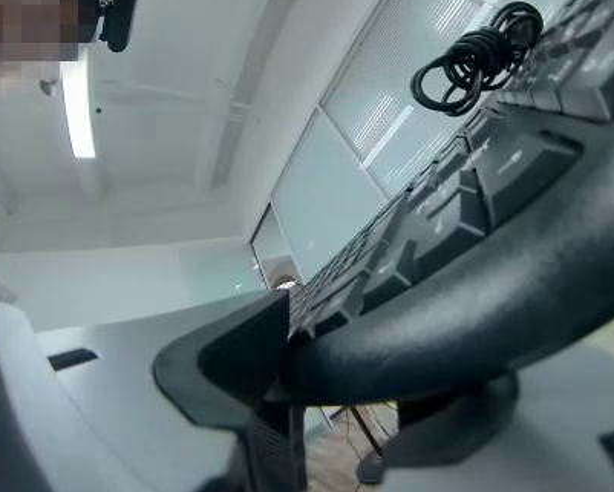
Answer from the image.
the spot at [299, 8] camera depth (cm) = 143
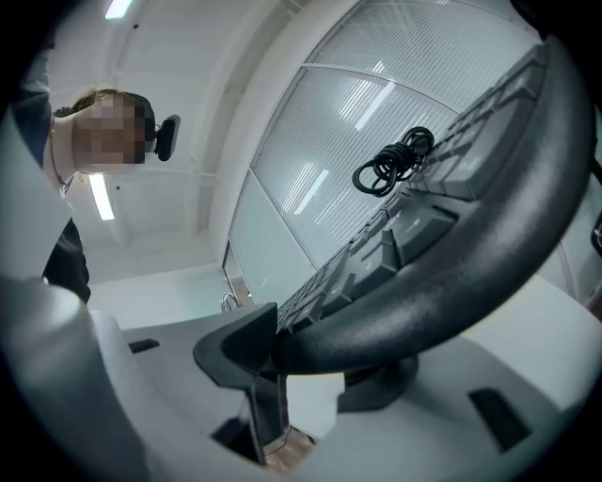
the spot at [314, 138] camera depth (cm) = 81
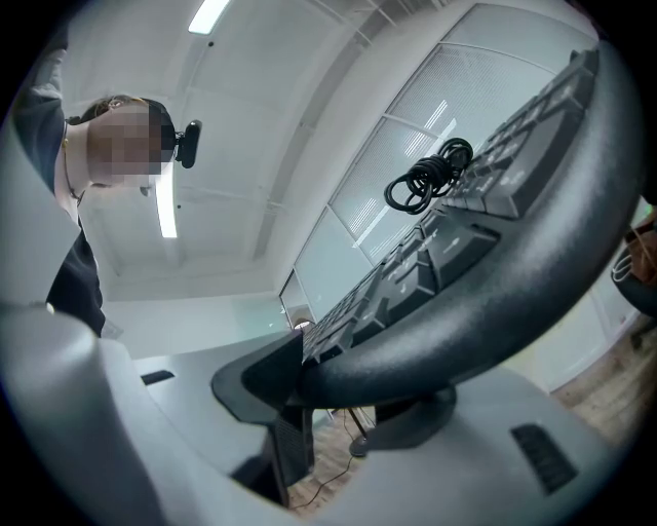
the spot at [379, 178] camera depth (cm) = 123
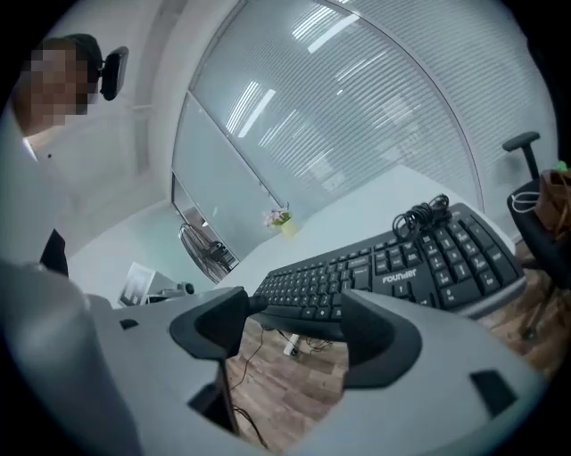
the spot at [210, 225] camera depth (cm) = 156
